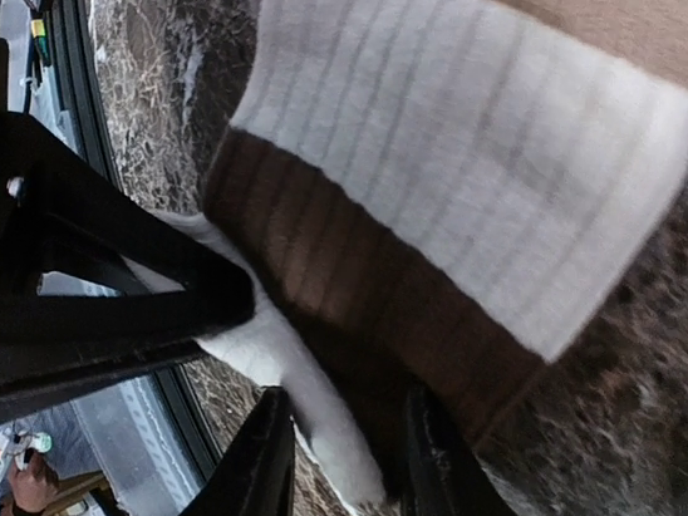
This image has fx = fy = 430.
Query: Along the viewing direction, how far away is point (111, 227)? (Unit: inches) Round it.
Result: 4 inches.
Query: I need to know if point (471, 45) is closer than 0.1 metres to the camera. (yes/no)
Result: Yes.
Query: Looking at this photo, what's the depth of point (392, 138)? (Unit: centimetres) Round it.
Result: 8 centimetres.
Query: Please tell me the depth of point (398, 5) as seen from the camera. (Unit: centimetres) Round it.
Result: 7 centimetres.
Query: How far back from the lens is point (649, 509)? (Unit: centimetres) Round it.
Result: 6 centimetres.
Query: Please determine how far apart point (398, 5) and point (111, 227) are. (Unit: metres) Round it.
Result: 0.08 metres.
